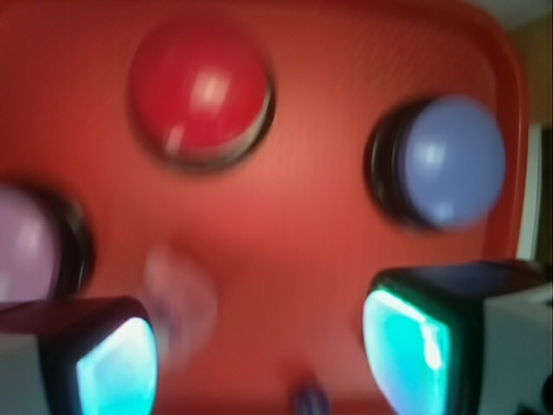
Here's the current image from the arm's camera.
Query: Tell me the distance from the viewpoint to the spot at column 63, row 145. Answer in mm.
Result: 168 millimetres
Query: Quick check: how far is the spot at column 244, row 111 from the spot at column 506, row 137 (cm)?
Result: 18.8 centimetres
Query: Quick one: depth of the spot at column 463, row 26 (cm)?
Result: 17.8 centimetres
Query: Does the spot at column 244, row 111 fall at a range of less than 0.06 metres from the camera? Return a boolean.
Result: false
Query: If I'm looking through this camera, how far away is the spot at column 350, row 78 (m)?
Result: 0.180 metres
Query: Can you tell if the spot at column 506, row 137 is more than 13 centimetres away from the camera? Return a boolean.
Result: true
